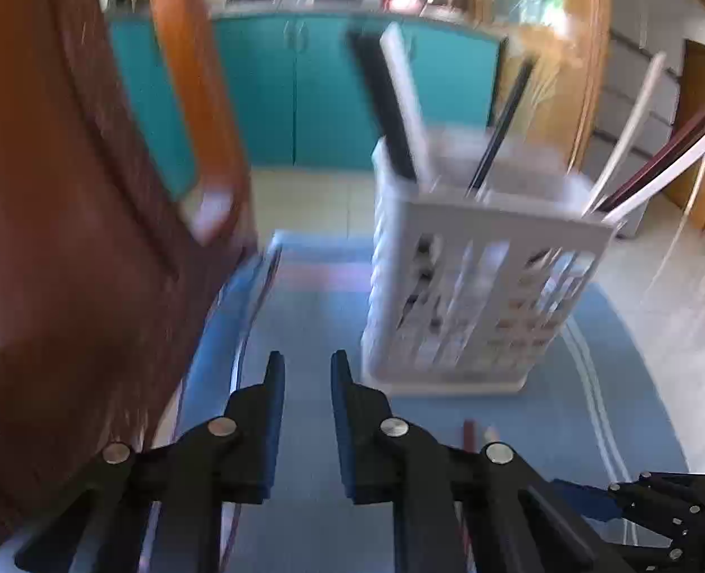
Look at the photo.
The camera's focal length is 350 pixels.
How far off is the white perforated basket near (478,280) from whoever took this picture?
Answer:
15.8 cm
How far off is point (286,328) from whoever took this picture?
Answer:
28.2 cm
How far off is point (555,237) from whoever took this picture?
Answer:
14.1 cm
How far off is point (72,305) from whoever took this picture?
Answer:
10.3 cm
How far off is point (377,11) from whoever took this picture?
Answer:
106.1 cm
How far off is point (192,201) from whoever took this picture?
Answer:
130.5 cm
